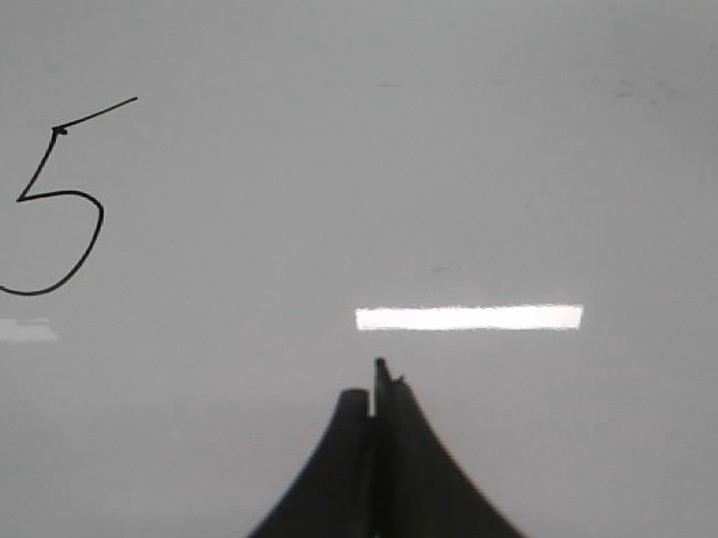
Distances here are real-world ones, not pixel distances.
The vector from the point at (205, 79) to the point at (562, 383) has a length of 24.2 cm.
Seen from the camera, the point at (93, 269) lies at a depth of 35.2 cm.
Relative to the camera, the point at (589, 34) sits at a depth of 34.5 cm.
The actual distance between the point at (589, 34) and the point at (215, 164) is close to 20.5 cm.
